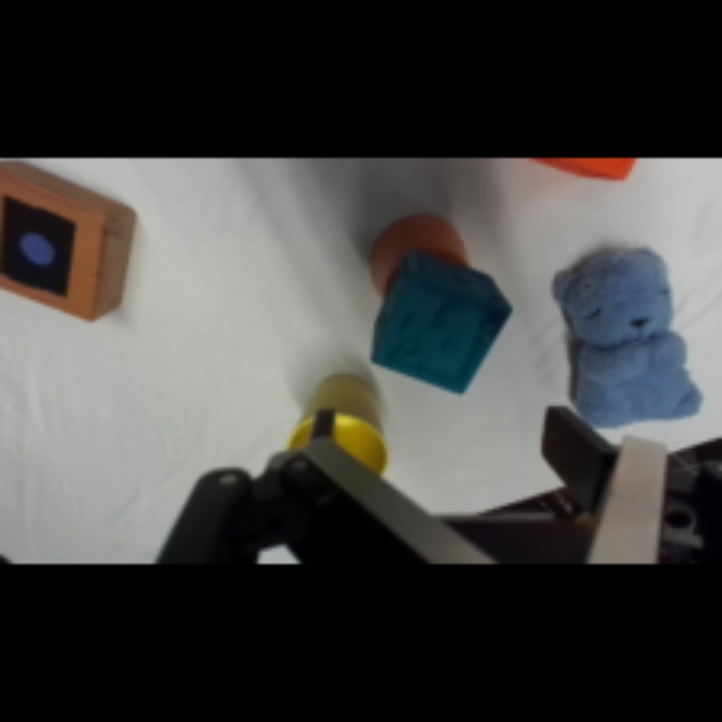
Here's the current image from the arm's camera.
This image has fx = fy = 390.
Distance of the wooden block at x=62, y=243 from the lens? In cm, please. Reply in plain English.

The depth is 27.6 centimeters.

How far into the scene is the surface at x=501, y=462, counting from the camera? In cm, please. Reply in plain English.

I'd estimate 39.4 centimeters.

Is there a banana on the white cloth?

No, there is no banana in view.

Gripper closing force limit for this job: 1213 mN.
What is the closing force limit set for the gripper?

1213 mN

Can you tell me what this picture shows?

A robot gripper is above a white cloth holding a teddy bear, a teal block on or against a reddish round object, a yellow cup, a wooden block and part of an orange object.

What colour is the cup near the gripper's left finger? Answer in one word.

Yellow

